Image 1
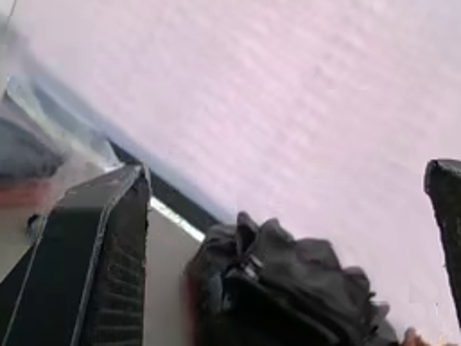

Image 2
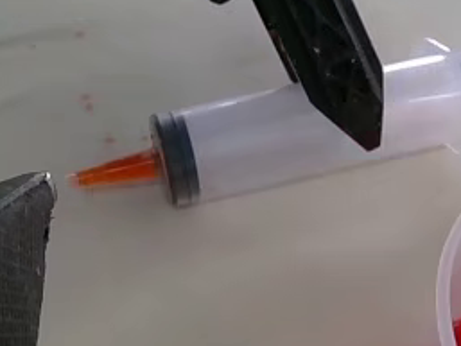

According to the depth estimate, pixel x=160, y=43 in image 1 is 870 millimetres from the camera.
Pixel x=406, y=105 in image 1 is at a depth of 758 millimetres.
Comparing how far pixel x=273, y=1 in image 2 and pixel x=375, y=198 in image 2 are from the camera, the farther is pixel x=375, y=198 in image 2.
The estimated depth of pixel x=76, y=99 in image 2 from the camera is 328 millimetres.
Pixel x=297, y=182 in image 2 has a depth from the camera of 301 millimetres.
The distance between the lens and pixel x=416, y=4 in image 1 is 728 millimetres.
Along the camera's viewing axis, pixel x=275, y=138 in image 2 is 290 millimetres out.
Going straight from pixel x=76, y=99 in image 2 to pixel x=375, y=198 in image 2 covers 144 millimetres.
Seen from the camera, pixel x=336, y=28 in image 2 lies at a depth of 245 millimetres.
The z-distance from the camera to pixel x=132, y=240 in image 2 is 278 millimetres.
